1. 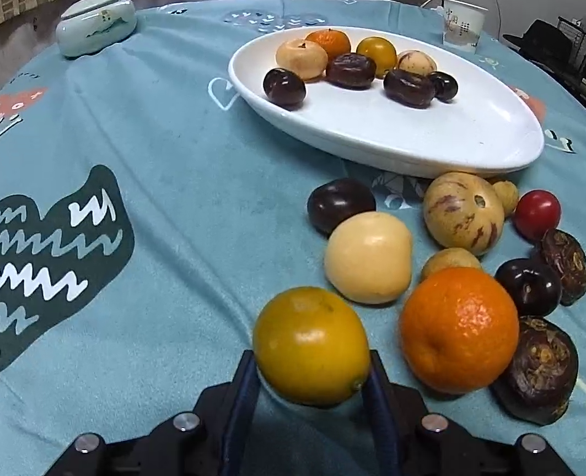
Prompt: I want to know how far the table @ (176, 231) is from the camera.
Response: 16 cm

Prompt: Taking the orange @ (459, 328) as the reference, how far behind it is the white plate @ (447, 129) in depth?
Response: 14 cm

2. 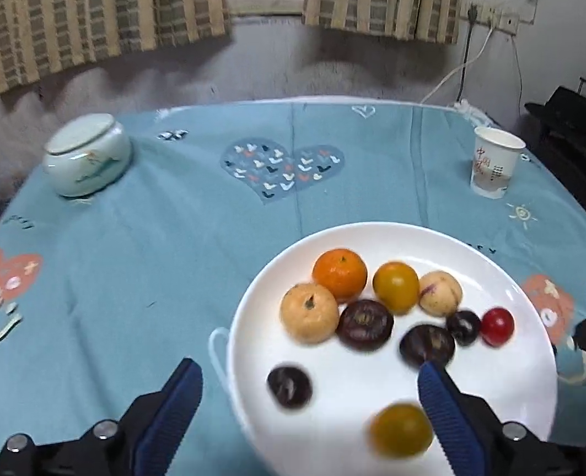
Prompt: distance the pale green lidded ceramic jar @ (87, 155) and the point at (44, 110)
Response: 89 cm

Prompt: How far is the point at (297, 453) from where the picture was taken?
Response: 18 cm

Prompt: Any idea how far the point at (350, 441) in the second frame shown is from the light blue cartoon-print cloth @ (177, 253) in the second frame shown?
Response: 24 cm

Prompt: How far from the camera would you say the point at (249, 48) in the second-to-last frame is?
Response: 26 cm

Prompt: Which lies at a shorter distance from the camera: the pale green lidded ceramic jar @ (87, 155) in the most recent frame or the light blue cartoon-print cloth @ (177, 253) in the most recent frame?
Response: the light blue cartoon-print cloth

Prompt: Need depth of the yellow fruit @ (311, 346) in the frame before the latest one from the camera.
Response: 9 cm

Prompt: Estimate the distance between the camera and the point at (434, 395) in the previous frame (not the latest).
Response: 11 cm

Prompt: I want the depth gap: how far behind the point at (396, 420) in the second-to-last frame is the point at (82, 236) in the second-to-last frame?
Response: 9 cm

